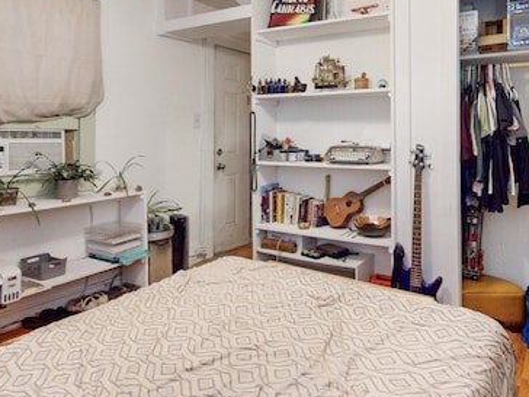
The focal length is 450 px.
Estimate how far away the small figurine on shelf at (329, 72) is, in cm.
313.7
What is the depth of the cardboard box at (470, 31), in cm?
274.0
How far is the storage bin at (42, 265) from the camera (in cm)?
266.2
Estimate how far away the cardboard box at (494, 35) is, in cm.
271.9
